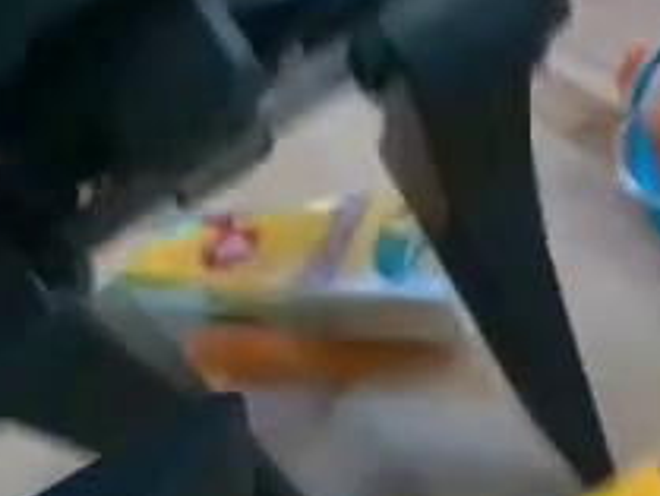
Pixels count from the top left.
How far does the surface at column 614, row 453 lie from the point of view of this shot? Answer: Estimated at 0.175 m.
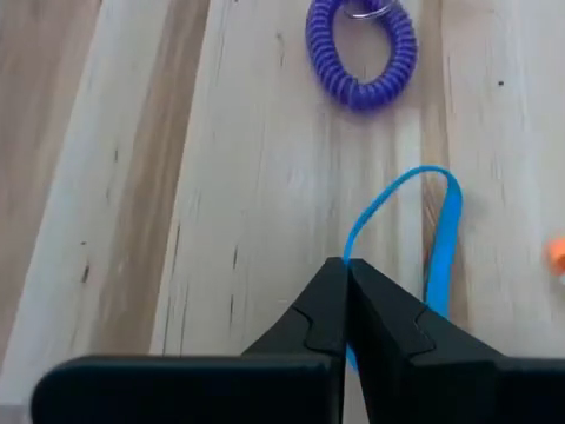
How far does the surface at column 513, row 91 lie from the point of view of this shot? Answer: Estimated at 0.146 m.
